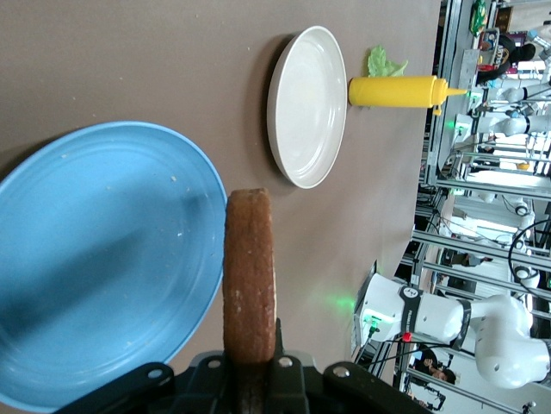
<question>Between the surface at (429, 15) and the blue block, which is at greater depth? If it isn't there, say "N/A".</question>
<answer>N/A</answer>
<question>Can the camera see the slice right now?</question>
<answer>Yes.</answer>
